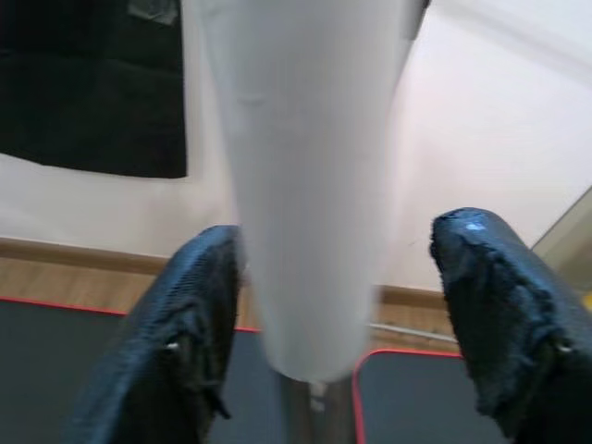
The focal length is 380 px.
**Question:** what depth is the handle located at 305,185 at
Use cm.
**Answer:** It's 5.9 cm away.

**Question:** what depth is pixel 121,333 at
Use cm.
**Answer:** It's 6.2 cm away.

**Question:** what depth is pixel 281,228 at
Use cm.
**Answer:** It's 6.5 cm away.

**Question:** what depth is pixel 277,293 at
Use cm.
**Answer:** It's 7.4 cm away.

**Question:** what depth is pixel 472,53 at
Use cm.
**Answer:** It's 49.0 cm away.

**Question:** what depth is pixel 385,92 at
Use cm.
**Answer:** It's 5.7 cm away.

